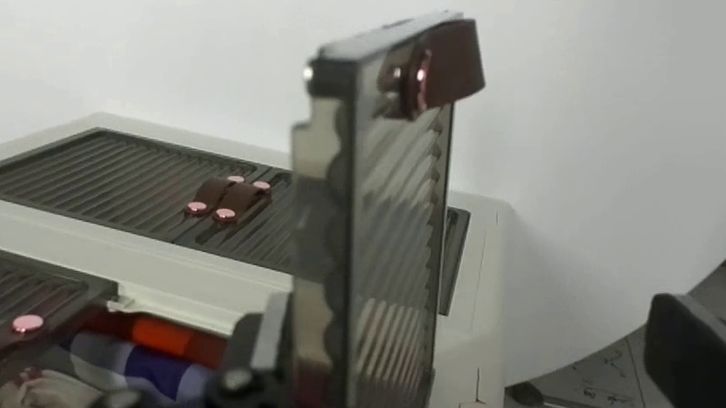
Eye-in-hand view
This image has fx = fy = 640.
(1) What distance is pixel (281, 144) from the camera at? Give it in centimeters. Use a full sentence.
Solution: The camera is separated from pixel (281, 144) by 68.3cm.
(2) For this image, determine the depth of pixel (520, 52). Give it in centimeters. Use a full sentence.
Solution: Pixel (520, 52) appears at a camera distance of 59.2cm.
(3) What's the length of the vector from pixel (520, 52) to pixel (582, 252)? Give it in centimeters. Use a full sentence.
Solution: The distance separating pixel (520, 52) and pixel (582, 252) is roughly 20.6cm.
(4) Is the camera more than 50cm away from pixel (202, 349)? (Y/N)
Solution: N
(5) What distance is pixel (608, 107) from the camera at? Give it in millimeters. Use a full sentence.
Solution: The camera is separated from pixel (608, 107) by 589mm.
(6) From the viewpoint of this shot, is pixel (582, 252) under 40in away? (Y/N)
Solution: Y
